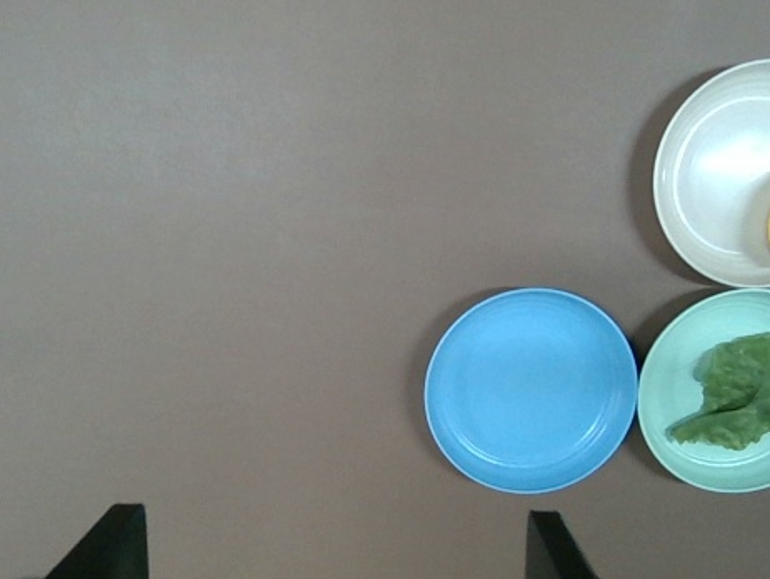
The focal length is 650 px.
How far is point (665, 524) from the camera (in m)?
0.638
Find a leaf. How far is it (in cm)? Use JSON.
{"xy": [764, 386], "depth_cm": 60.7}
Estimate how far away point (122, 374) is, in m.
0.614
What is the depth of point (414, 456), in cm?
62.8
